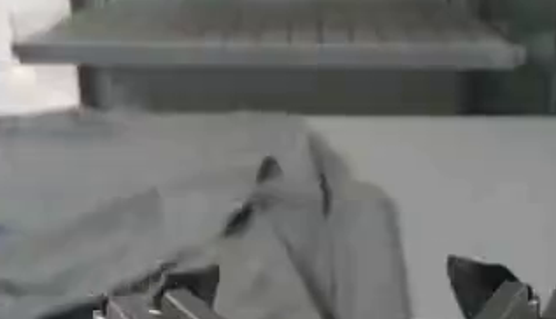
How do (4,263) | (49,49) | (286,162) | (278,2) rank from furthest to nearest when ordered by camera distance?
(278,2)
(49,49)
(286,162)
(4,263)

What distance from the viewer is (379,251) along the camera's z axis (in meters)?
0.314

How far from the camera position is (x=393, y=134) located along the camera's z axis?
0.472 metres

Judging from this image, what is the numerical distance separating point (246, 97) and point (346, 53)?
451 millimetres

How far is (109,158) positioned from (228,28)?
28.97 inches

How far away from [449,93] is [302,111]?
360 millimetres

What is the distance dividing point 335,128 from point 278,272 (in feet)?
0.685

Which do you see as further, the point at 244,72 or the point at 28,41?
the point at 244,72

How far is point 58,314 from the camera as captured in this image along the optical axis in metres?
0.273

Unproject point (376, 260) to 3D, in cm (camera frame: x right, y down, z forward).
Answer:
(5.2, 5.3, 30.5)

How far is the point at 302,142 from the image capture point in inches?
17.71

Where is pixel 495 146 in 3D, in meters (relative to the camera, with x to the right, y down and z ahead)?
(0.172, -0.010, 0.446)

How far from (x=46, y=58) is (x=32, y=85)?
0.724m

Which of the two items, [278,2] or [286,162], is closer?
[286,162]

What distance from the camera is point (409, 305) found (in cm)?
27.1

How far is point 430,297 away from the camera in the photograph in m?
0.276

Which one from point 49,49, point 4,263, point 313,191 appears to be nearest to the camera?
point 4,263

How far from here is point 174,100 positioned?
4.717 ft

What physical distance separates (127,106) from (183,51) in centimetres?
47.5

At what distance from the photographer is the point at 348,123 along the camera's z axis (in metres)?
0.495

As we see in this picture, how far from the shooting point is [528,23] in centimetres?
105.0

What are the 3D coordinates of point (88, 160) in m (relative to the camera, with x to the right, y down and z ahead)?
(-0.134, 0.001, 0.426)

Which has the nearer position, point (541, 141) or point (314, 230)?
point (314, 230)
